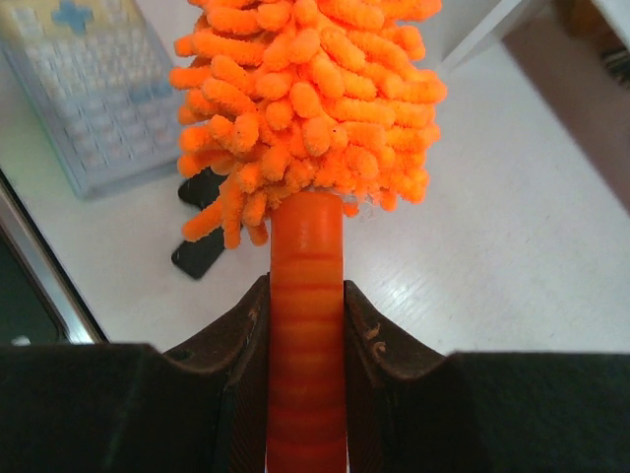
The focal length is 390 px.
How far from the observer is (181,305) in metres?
0.217

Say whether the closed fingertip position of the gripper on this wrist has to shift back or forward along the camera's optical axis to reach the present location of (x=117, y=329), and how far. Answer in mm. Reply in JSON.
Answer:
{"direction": "forward", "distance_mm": 52}

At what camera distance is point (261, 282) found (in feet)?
0.445

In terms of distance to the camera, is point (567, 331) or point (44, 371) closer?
point (44, 371)

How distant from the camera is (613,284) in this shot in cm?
35.5

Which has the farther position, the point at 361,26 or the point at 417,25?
the point at 417,25

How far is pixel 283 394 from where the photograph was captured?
109 mm

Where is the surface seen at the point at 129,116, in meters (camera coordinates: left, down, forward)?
(0.104, -0.070, 0.219)

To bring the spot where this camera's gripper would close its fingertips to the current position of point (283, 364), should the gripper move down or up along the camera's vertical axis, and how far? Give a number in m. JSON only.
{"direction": "down", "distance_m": 0.018}

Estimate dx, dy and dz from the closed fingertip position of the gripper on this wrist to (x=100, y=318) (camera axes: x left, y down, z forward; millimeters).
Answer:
(109, 23, 51)

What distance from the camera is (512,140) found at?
1.178ft

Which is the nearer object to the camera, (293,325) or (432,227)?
(293,325)

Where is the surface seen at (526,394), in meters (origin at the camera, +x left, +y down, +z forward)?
(-0.018, 0.013, 0.032)

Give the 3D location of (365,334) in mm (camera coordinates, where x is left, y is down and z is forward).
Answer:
(-12, 22, 90)

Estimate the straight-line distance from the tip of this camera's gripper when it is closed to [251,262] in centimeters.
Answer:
9.6

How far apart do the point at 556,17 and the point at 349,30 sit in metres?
0.470

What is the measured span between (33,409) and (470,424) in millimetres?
36

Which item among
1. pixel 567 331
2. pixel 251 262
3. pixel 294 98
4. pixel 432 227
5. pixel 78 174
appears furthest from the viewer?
pixel 567 331

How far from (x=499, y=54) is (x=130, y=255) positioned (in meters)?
0.389

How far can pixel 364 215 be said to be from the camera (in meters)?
0.277

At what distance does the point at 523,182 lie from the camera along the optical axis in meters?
0.349

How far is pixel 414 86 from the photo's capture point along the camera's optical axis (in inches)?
4.73

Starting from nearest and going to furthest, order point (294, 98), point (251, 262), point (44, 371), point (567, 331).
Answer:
point (44, 371)
point (294, 98)
point (251, 262)
point (567, 331)

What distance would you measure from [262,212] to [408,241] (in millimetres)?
186

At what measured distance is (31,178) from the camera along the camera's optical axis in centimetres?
20.6

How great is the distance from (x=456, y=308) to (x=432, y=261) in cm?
3.8
